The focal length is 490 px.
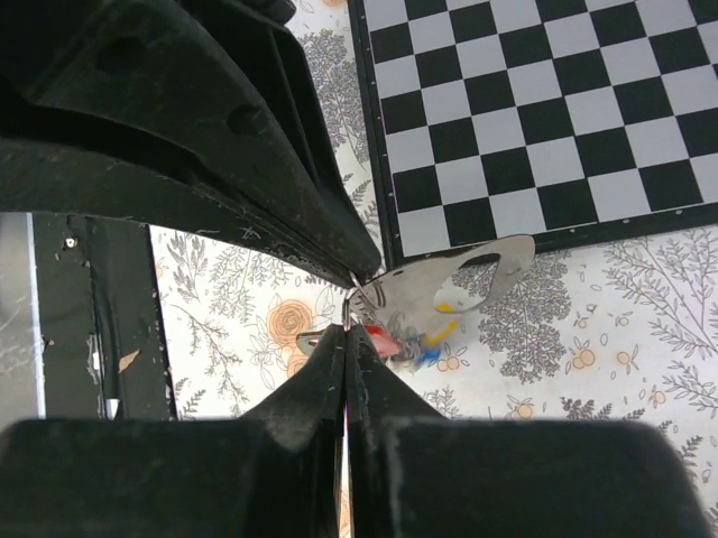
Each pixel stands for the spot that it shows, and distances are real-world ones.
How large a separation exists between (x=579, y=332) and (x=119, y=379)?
0.38 m

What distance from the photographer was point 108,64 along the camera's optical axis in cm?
7.0

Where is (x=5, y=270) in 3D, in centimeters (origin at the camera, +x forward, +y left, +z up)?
(47.1, 35.3, -0.2)

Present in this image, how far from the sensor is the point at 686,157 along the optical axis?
0.36 meters

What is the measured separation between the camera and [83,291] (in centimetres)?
44.5

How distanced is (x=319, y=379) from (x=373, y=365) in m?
0.01

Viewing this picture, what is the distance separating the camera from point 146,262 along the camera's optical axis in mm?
443

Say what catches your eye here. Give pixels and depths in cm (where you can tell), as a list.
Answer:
- keys [413,336]
- checkerboard [587,102]: 38.0 cm
- bare metal key blade [453,278]

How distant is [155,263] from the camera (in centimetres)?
44.3

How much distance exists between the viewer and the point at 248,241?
129 millimetres

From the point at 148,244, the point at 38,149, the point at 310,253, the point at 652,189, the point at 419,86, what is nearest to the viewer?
the point at 38,149

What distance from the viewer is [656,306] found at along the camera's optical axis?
353mm

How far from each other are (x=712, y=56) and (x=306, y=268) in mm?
395

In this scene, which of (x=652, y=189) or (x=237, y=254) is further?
(x=237, y=254)

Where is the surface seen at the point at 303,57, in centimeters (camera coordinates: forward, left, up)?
(14.9, 1.7, 6.5)

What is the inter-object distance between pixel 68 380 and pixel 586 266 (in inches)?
17.62

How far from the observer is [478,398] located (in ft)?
1.18

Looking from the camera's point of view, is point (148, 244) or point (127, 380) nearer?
point (127, 380)
